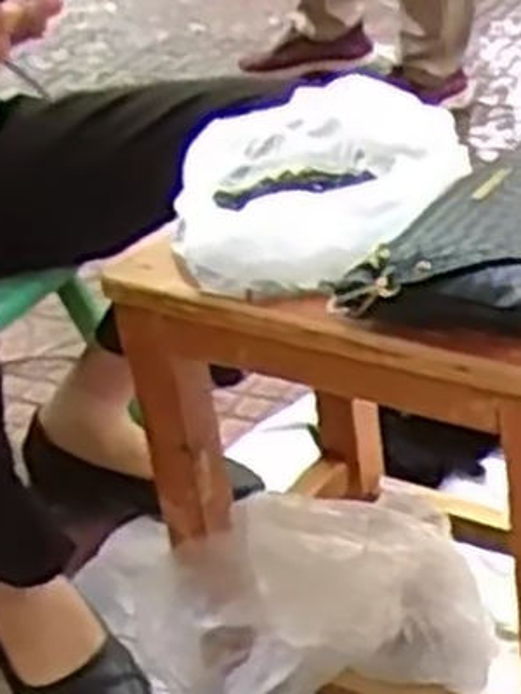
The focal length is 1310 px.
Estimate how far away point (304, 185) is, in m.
0.79
